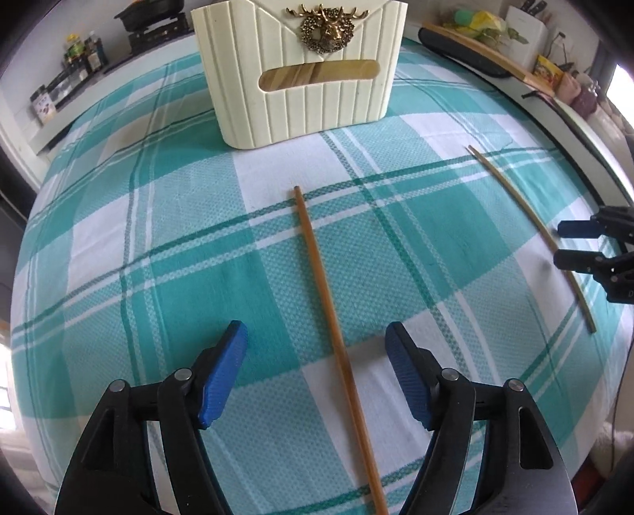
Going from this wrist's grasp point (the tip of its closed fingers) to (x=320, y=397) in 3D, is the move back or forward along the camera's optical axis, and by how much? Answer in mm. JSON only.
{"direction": "back", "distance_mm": 24}

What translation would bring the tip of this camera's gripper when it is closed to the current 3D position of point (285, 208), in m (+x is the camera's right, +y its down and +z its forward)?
(-0.018, -0.069, 0.023)

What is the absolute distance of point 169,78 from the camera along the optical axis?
0.957ft

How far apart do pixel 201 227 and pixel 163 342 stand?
0.077 m

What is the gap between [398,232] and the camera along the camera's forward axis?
14.7 centimetres

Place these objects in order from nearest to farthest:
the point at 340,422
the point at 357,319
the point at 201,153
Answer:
the point at 340,422, the point at 357,319, the point at 201,153

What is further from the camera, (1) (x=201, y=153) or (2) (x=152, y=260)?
(1) (x=201, y=153)

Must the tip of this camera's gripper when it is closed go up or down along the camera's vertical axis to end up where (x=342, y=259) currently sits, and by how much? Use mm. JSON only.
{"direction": "up", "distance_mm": 37}

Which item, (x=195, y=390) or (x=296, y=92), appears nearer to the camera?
(x=195, y=390)

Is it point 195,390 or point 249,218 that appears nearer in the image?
point 195,390

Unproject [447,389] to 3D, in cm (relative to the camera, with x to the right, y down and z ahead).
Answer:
(4.4, 4.2, 6.5)

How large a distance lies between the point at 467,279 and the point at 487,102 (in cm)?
36.4

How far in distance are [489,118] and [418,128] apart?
0.163 metres

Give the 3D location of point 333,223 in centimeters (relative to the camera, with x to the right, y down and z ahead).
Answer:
(1.1, -2.4, 14.9)

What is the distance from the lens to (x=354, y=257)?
5.49 inches

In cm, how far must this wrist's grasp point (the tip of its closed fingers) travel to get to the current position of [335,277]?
2.9

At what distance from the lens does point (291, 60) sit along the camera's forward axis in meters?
0.121

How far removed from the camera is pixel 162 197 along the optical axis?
16.0 centimetres

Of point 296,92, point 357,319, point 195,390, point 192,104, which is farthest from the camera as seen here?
point 192,104

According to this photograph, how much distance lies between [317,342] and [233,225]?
0.087 metres

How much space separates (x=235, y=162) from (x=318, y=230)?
9.2 centimetres

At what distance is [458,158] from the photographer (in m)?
0.185

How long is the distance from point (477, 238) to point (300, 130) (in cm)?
16.1

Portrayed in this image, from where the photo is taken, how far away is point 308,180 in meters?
0.165

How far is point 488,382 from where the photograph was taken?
10.4cm

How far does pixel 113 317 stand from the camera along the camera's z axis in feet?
0.387

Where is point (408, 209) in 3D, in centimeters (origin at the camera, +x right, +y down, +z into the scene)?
(6.3, -3.6, 15.5)
